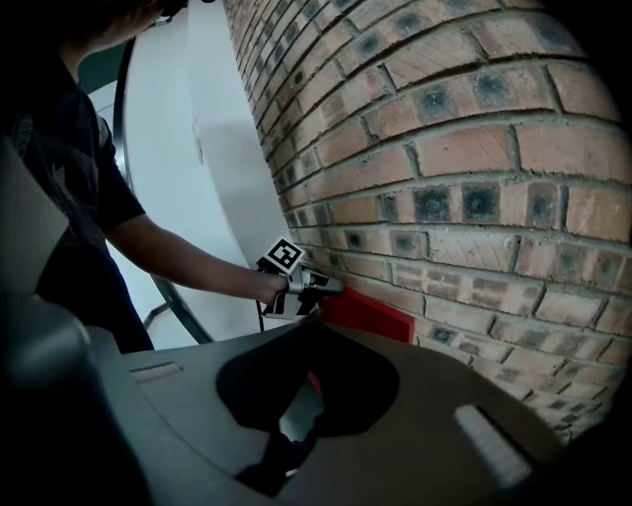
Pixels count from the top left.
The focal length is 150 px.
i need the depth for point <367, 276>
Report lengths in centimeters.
Roughly 31.8 centimeters.
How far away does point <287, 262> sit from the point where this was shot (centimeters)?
Roughly 28.8 centimeters.
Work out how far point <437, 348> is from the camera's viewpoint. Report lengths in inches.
Roughly 9.0 inches.
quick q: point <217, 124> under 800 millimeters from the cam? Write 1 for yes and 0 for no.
1
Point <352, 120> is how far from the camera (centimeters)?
Roughly 19.1 centimeters.
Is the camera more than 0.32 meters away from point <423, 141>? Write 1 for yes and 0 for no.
0
